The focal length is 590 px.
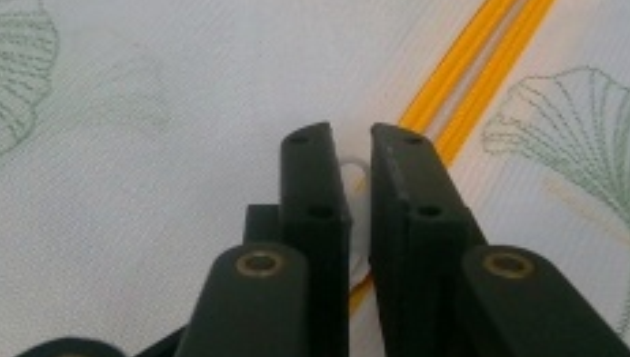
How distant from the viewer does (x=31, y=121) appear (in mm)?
115

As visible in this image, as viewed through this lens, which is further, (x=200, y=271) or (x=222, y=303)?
(x=200, y=271)

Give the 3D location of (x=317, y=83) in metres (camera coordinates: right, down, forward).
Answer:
(0.001, -0.019, 0.122)

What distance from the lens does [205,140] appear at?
11.6cm

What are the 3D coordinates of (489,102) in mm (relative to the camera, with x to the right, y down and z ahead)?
(36, -16, 123)

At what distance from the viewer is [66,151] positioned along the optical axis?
114 millimetres

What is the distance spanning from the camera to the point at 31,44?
121 millimetres

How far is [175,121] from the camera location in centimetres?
11.7

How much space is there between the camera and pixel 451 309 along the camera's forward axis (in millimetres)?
68

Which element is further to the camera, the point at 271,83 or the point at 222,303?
the point at 271,83

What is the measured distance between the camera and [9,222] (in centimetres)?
10.8

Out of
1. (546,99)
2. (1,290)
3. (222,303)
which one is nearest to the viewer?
(222,303)

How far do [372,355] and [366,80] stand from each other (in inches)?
2.17

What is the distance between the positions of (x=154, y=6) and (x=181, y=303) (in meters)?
0.063

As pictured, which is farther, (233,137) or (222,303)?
(233,137)

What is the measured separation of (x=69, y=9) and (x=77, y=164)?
0.035 meters

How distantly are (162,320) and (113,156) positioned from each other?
3.3cm

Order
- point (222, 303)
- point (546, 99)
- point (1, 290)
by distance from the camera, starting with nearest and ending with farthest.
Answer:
point (222, 303) → point (1, 290) → point (546, 99)

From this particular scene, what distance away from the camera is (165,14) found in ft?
0.410

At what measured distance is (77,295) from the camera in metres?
0.104

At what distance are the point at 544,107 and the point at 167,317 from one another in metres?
0.086

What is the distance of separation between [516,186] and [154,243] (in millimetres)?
71

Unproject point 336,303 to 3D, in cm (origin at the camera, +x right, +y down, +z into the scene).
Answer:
(0.3, 1.5, 7.2)
